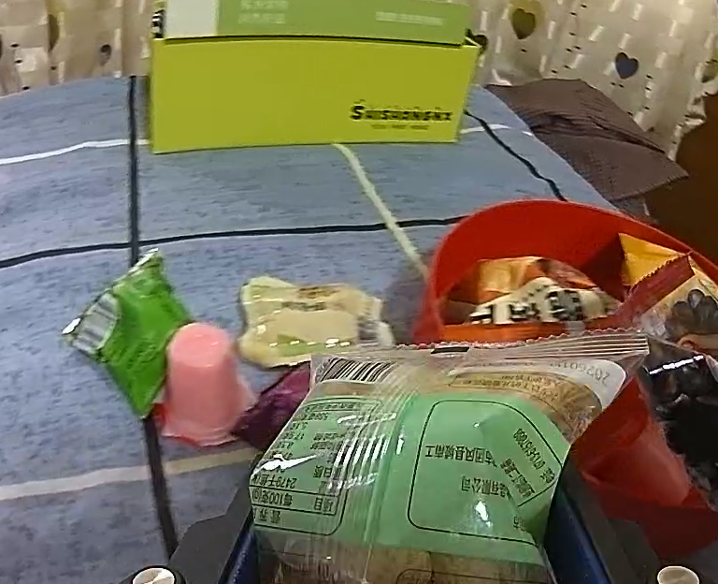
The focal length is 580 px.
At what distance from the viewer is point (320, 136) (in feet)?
1.540

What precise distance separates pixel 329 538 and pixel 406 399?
31 millimetres

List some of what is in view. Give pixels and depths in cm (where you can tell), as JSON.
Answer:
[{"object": "pink jelly cup", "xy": [200, 384], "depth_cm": 22.9}, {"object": "clear green-label pastry bag", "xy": [413, 491]}]

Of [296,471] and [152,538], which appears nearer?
[296,471]

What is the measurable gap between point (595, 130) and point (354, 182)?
0.435m

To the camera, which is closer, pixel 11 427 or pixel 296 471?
pixel 296 471

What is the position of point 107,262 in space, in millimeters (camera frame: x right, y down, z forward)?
(-150, -19, 319)

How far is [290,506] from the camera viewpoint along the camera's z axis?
3.64 inches

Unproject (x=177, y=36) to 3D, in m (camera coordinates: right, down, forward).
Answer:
(-0.134, -0.185, 0.374)

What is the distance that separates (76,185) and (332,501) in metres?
0.370

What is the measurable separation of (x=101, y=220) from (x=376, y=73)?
0.243 metres

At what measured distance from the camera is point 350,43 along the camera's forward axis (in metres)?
0.421

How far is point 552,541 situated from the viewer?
9.3cm

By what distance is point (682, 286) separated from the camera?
0.574ft

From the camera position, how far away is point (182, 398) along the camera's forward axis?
0.768 feet

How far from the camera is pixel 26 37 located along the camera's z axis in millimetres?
585

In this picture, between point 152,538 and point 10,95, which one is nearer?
point 152,538

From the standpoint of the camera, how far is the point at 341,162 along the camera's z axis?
0.448m
